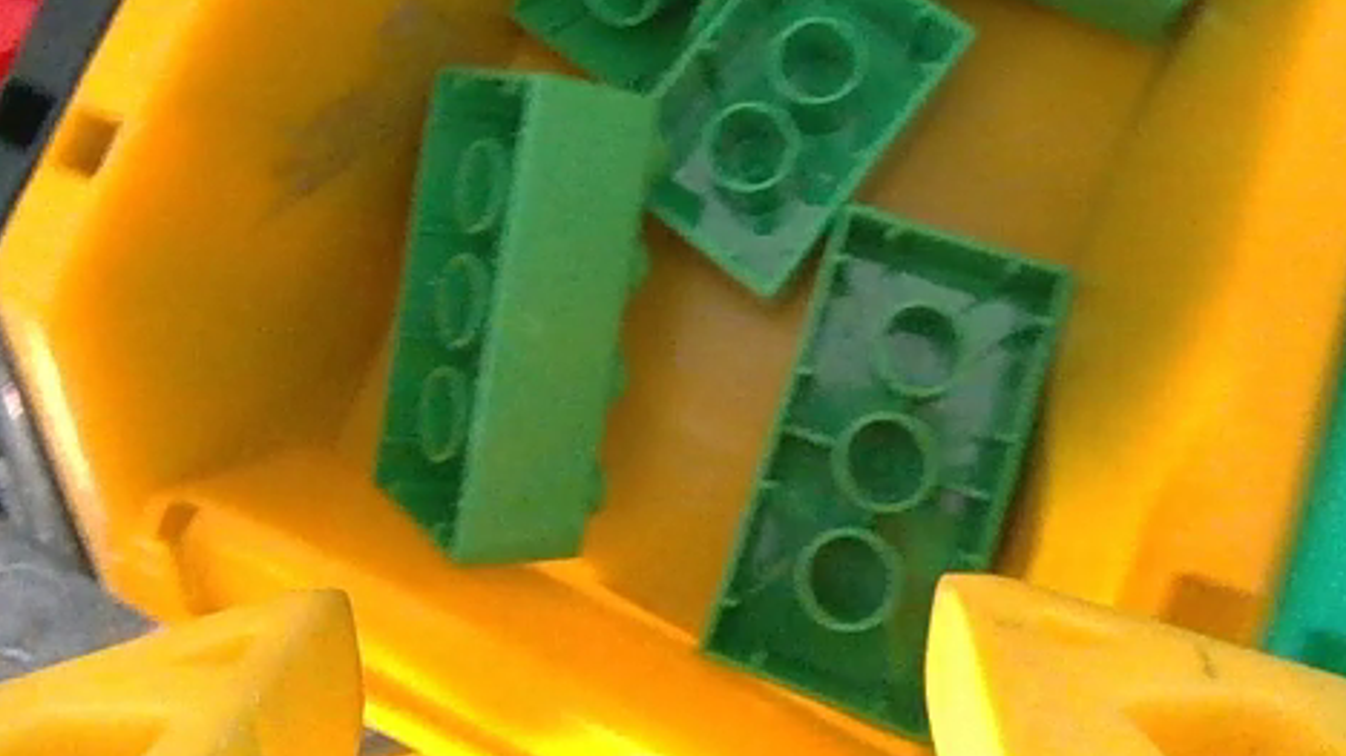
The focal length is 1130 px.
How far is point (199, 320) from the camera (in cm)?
13.6
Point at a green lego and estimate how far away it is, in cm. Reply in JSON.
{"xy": [890, 478], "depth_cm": 15.1}
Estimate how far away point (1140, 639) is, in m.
0.08
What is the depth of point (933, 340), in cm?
15.4
